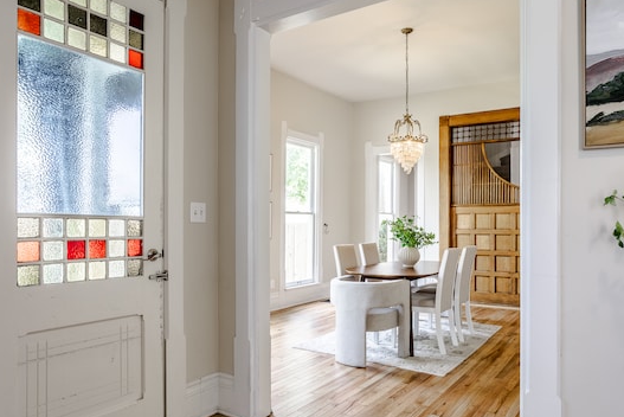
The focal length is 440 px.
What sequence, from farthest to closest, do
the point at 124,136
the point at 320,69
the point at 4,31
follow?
1. the point at 320,69
2. the point at 124,136
3. the point at 4,31

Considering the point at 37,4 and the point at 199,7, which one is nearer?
the point at 37,4

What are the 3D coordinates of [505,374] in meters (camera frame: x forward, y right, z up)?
(3.36, 1.50, -1.29)

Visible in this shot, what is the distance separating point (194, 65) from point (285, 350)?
2597 millimetres

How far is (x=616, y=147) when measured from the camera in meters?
1.64

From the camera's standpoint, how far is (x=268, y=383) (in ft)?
8.85

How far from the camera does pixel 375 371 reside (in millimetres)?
3490

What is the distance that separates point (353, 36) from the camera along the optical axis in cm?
470

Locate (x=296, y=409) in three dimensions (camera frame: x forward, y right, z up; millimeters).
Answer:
(2771, -96, -1268)

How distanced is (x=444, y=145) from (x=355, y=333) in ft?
12.7

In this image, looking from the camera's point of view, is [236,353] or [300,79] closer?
[236,353]

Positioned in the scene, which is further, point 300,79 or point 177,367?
point 300,79

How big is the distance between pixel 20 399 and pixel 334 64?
15.7 feet

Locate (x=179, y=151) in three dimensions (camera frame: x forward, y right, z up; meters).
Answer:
(2.57, -0.75, 0.33)

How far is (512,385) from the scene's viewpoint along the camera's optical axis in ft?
10.3

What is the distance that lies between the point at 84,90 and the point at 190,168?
685mm

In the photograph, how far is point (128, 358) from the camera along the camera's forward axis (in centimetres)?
230

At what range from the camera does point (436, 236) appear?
6.52 metres

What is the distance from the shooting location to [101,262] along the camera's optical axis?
2.22m

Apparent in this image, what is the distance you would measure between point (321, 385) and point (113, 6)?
2689mm

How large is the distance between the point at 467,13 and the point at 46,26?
3.44 metres

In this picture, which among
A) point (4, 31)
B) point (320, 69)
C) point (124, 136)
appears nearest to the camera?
point (4, 31)

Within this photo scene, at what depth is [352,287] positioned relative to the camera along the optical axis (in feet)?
11.8
